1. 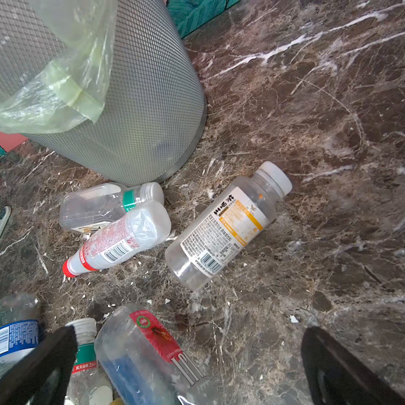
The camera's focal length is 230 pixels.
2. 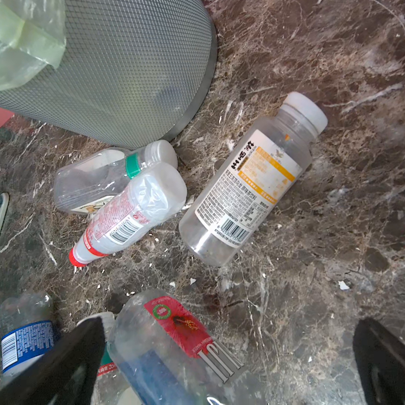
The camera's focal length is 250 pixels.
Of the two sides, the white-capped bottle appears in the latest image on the right.
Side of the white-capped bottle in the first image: left.
